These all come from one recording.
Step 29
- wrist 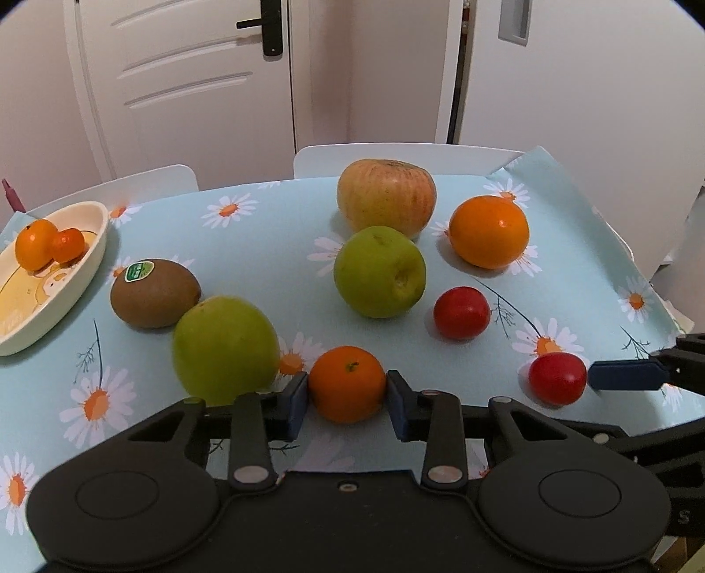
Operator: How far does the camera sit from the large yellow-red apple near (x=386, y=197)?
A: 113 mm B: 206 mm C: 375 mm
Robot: B: 206 mm
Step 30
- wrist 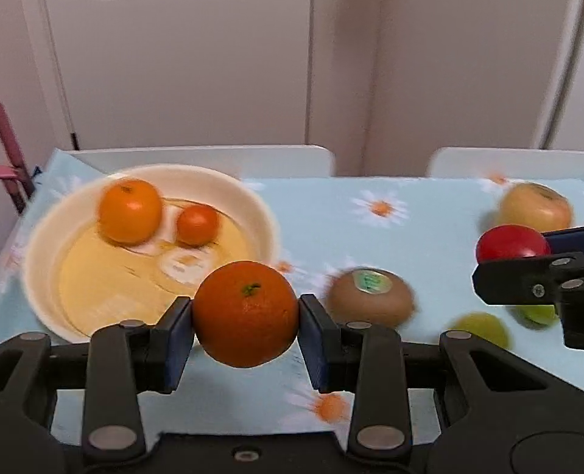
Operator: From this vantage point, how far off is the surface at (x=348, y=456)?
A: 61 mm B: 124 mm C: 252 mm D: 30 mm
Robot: A: 61 mm
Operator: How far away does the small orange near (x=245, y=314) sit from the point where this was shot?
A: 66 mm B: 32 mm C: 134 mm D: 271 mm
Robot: C: 134 mm
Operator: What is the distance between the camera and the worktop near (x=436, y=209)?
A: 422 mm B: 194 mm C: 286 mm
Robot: A: 422 mm
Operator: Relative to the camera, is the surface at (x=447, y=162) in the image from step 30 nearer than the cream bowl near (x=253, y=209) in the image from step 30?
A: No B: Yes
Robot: A: No
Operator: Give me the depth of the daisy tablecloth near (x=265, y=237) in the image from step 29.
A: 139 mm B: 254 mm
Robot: B: 254 mm
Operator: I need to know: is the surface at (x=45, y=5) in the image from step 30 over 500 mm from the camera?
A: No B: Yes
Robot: B: Yes
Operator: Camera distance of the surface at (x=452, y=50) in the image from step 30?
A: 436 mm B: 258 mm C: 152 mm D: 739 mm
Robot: D: 739 mm
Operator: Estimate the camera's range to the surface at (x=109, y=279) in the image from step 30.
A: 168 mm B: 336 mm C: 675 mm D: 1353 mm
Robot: B: 336 mm
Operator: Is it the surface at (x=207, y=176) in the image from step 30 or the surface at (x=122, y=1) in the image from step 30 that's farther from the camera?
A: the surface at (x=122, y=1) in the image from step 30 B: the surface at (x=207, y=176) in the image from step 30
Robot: A: the surface at (x=122, y=1) in the image from step 30
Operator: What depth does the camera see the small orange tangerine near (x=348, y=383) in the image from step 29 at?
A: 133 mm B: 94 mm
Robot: A: 133 mm
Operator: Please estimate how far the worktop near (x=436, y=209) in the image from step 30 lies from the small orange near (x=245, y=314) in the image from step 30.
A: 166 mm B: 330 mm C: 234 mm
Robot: B: 330 mm
